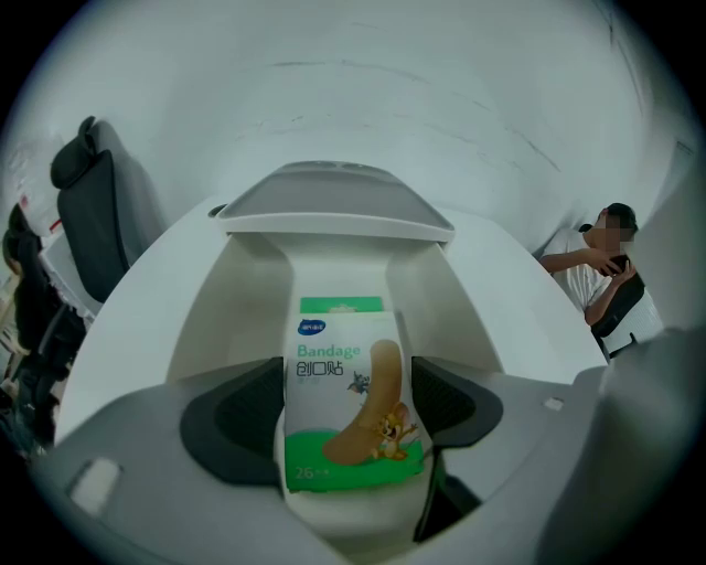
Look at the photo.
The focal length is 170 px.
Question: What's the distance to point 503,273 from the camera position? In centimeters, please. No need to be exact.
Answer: 26 cm

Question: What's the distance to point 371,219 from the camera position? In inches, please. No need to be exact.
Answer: 5 in

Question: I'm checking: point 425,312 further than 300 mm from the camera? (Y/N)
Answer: N

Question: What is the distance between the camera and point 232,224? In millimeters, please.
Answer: 102 mm

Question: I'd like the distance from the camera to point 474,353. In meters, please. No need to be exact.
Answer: 0.08 m

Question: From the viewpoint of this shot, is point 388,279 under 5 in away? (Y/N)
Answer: N

